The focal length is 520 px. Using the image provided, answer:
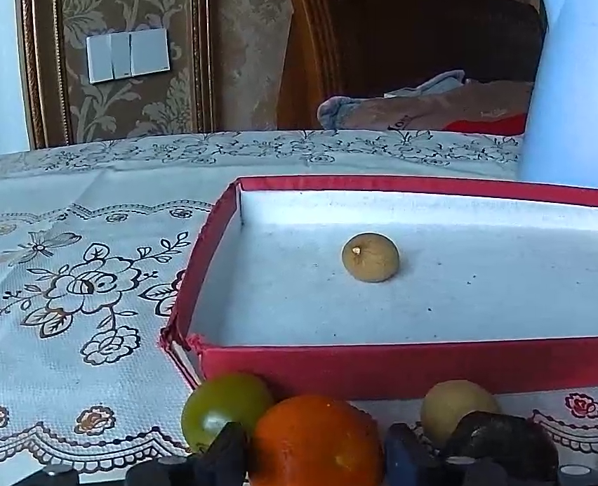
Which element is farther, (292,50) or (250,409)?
(292,50)

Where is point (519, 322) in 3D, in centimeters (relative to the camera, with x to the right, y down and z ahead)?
(11.9, 4.1, 26.5)

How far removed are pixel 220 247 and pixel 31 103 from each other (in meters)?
0.720

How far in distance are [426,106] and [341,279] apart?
1024 mm

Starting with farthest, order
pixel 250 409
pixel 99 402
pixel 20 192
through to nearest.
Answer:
pixel 20 192, pixel 99 402, pixel 250 409

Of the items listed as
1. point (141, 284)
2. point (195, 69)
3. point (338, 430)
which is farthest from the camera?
point (195, 69)

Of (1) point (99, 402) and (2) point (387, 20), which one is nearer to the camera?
(1) point (99, 402)

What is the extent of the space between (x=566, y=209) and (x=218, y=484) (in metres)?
0.359

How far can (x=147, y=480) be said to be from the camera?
0.283ft

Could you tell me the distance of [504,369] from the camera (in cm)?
20.1

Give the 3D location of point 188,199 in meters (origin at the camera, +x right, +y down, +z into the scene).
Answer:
(-0.092, -0.037, 0.434)

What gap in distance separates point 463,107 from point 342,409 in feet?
4.286

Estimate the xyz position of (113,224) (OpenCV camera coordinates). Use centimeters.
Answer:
(-14.3, -1.7, 39.1)

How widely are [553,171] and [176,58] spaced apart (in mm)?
830

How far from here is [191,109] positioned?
109.5 centimetres

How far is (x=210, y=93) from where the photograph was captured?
44.04 inches

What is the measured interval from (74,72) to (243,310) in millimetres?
795

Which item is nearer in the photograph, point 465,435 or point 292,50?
point 465,435

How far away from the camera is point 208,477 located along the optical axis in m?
0.100

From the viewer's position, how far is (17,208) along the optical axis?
433 mm

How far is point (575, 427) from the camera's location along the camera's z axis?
0.631 ft

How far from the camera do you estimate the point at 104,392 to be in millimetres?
215

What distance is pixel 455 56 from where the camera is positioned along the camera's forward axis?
1.679 m
